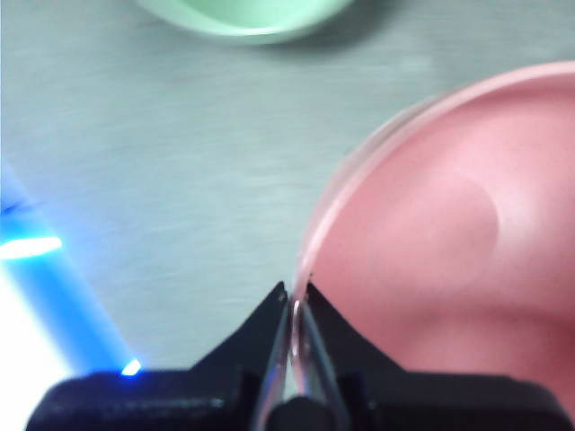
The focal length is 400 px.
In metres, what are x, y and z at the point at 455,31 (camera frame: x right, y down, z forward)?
(0.114, -0.129, 0.288)

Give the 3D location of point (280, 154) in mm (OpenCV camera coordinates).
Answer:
(-10, -43, 290)

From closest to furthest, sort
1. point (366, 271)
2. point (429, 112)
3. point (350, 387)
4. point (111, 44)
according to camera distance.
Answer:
point (350, 387) < point (429, 112) < point (366, 271) < point (111, 44)

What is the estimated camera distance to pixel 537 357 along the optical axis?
0.170m

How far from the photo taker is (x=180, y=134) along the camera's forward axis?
11.25 inches

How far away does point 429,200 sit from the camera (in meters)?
0.162

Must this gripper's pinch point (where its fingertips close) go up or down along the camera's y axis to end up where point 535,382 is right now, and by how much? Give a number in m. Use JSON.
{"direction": "down", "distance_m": 0.043}

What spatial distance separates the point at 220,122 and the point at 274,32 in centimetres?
7.0

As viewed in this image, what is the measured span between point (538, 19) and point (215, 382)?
340 mm

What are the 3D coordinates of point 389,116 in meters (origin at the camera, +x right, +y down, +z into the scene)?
(0.068, -0.070, 0.291)

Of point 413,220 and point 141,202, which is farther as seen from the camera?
point 141,202

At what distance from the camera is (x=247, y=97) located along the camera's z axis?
0.937 ft

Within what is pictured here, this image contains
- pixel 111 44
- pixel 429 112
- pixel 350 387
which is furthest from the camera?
pixel 111 44

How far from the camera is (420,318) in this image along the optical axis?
171 mm

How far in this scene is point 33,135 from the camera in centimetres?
28.2

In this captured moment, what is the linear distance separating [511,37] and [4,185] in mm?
373

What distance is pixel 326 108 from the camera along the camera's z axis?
0.947 feet

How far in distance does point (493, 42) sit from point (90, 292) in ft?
1.112

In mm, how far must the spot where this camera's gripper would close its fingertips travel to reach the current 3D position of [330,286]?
22

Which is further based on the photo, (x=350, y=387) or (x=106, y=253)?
(x=106, y=253)

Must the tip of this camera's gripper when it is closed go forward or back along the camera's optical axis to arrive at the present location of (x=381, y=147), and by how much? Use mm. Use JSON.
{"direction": "back", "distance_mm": 20}

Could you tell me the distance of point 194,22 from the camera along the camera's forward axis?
0.920 ft

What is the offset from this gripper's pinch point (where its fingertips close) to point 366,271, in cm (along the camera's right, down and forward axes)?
(2.9, -0.3, 2.8)

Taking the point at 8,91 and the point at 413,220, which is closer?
the point at 413,220

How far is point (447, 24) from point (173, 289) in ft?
0.893

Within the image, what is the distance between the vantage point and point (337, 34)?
0.935ft

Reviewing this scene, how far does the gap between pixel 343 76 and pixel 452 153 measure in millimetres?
155
